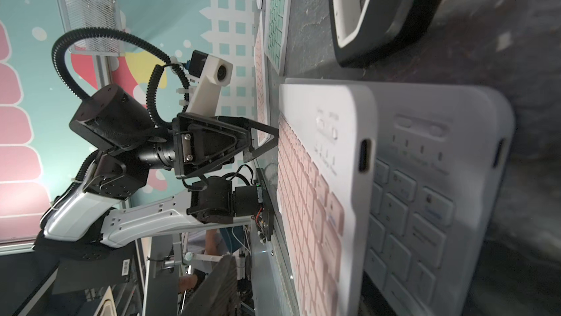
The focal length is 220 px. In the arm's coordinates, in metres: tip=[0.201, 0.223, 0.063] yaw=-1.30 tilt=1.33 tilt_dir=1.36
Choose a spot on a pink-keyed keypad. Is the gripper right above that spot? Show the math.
Pink-keyed keypad: pixel (314, 213)
Going straight down, the gripper lands at: (393, 257)
Error right in the image ≈ -0.010 m
Error up in the image ≈ 0.020 m
Image right, in the arm's axes = (cos(yaw), sin(yaw)) = (cos(-1.30), sin(-1.30)) = (0.267, -0.964)
Image up, in the arm's axes = (-sin(yaw), cos(yaw)) = (0.964, 0.267)
Move = error right × image right + error up × image up = -0.010 × (0.267, -0.964) + 0.020 × (0.964, 0.267) = (0.017, 0.015) m
New position = tip + move = (0.201, 0.223) + (0.017, 0.015) = (0.218, 0.238) m
Distance to move = √(0.017² + 0.015²) = 0.023 m
Lined up (within 0.02 m)? 0.023 ≥ 0.02, so no
